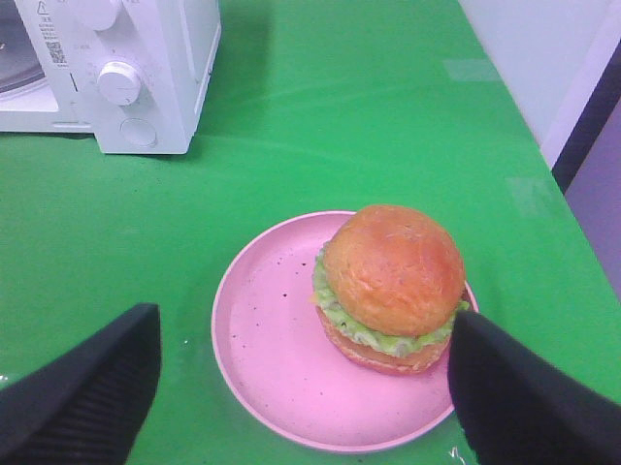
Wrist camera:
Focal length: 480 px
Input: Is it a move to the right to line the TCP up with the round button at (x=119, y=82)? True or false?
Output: False
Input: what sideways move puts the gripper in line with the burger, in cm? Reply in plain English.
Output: Roughly 5.1 centimeters right for the burger.
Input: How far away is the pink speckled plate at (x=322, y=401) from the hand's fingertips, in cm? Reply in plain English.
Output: It measures 25.7 centimeters.
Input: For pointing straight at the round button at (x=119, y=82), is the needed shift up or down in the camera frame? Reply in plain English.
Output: The gripper should go up.
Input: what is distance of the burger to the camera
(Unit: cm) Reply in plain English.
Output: Somewhere near 31.7 centimeters.
